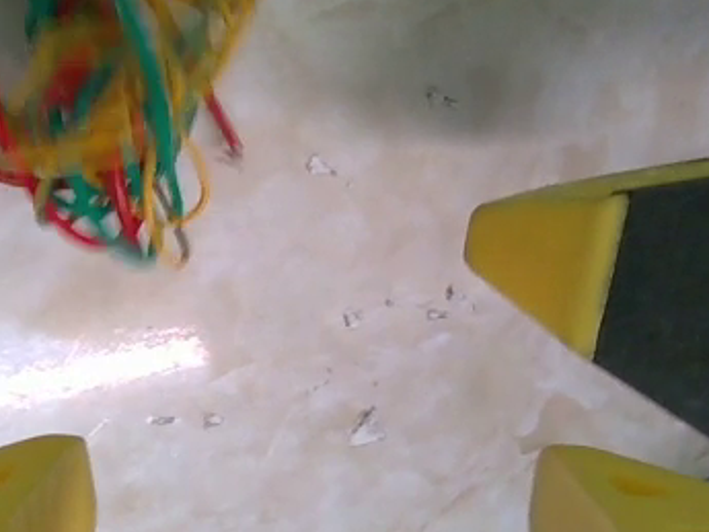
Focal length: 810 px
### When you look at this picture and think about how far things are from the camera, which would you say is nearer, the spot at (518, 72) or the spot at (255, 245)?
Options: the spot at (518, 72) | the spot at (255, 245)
the spot at (255, 245)

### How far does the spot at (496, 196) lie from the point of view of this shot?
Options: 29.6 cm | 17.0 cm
29.6 cm

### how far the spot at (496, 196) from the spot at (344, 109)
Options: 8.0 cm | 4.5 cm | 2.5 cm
8.0 cm

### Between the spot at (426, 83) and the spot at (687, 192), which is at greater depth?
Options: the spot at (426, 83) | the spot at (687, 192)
the spot at (426, 83)

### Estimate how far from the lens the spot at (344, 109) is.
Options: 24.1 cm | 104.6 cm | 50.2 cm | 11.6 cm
24.1 cm

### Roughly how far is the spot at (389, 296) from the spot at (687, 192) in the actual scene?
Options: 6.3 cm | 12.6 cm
12.6 cm

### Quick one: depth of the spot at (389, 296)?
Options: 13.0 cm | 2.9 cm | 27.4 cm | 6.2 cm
27.4 cm

